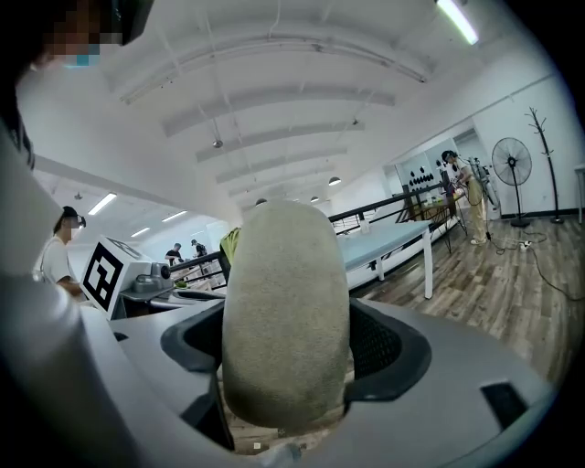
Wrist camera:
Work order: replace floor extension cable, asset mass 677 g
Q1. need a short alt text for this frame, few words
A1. Fisheye gripper view in a bright workspace

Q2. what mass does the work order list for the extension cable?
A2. 677 g

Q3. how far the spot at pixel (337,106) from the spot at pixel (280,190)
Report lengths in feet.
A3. About 14.7 feet.

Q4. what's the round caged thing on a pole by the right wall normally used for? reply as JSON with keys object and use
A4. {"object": "standing fan", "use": "blowing air to cool or ventilate a room"}

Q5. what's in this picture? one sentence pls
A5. A fisheye wrist view shows a rounded, fuzzy grey-beige object between dark gripper fingers, in a white-ceilinged room with a wood-look floor, a few people, a table and a standing fan.

